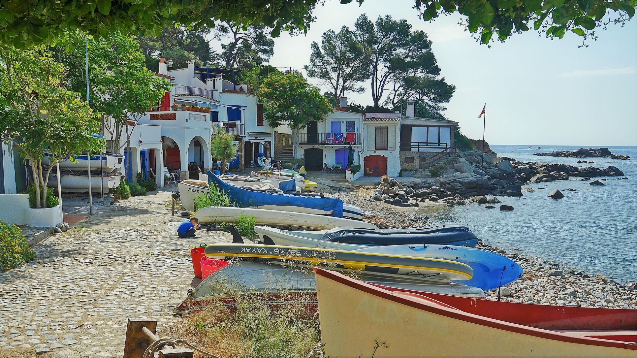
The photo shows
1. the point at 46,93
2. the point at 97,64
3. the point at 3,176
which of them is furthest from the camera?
the point at 97,64

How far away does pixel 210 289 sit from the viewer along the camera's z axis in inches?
255

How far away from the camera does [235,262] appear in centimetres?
700

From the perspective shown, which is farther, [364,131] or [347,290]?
[364,131]

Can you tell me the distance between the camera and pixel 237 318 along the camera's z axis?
586 centimetres

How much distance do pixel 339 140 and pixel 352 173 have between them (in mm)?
5140

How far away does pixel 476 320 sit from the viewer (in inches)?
153

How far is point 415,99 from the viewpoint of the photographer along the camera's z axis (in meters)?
51.8

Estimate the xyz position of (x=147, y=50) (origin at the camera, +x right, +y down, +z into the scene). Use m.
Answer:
(-18.14, -13.61, 45.12)

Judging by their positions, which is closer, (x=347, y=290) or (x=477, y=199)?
(x=347, y=290)

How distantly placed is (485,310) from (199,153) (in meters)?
29.1

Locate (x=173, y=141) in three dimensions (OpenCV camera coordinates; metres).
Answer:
(-9.82, -2.53, 28.78)

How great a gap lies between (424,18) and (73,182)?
1761cm

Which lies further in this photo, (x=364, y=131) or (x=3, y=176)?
(x=364, y=131)

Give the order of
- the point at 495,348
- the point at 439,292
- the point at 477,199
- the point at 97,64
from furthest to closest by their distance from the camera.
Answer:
the point at 477,199, the point at 97,64, the point at 439,292, the point at 495,348

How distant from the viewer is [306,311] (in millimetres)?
6168

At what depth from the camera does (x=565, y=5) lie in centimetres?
361

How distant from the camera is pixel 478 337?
12.9 ft

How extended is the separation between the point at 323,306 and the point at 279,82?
1348 inches

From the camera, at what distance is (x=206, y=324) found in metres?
5.79

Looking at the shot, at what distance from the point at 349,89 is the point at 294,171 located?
25.0 m

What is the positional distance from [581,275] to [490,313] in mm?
11654

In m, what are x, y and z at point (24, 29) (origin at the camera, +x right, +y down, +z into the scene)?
(-2.64, -1.34, 3.81)
